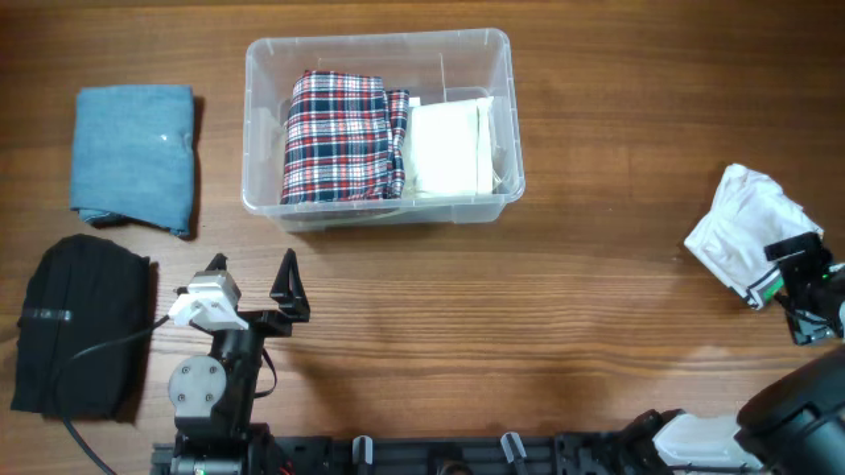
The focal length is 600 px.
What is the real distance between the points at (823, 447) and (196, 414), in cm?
52.7
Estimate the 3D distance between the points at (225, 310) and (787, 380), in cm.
56.0
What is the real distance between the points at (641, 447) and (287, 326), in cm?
43.8
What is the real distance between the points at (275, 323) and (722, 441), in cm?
47.0
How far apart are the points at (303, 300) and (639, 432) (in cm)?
43.2
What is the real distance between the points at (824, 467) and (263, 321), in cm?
53.3
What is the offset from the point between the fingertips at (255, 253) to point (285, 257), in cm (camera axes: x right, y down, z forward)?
4.5, 0.4, -2.9
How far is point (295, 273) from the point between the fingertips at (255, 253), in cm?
6.1
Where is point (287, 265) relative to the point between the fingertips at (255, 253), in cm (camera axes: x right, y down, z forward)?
4.8, 1.3, -3.8
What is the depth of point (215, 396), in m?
0.582
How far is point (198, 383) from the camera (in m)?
0.588
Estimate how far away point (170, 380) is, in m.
0.589
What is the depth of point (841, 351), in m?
0.458
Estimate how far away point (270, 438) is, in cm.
70.6
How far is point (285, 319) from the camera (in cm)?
72.0
